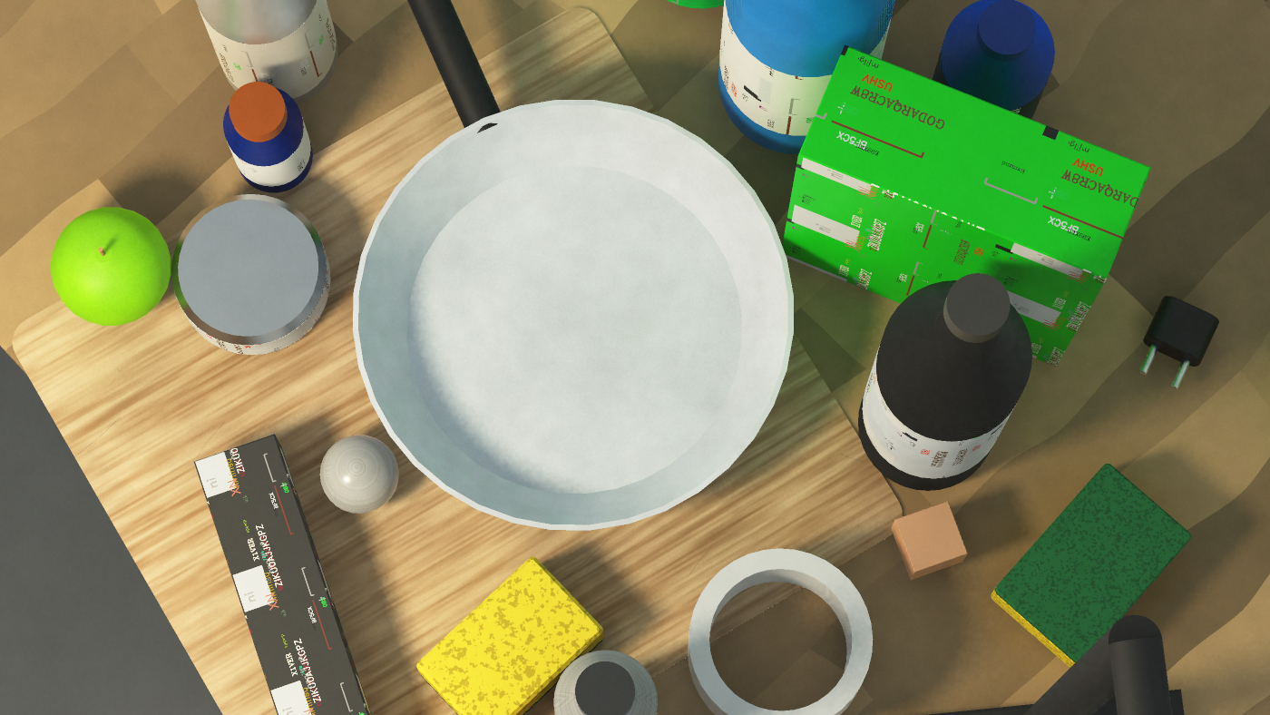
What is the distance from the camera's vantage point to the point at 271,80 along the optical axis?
77.43 inches

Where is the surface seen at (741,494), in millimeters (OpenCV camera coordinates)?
(59, 75, 1977)

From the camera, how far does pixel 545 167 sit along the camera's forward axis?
2010mm

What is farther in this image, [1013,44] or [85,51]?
[85,51]

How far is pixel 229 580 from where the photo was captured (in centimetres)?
196.7

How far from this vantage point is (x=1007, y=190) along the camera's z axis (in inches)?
70.47

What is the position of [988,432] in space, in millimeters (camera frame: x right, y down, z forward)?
(180, 38, 1832)

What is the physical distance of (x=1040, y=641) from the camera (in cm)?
195.9

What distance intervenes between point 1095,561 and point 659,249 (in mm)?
296

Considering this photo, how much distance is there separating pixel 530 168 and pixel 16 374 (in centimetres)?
91.7

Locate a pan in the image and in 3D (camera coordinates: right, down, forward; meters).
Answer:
(569, 306), at (-0.036, -0.028, 1.994)

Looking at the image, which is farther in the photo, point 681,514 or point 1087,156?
point 681,514

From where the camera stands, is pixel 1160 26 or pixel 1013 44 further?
pixel 1160 26

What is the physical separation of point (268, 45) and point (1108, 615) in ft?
1.782

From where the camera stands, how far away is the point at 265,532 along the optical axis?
1.931m

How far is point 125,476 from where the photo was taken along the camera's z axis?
1979 mm

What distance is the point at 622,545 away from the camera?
1.971 metres

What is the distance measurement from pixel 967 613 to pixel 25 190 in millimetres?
574
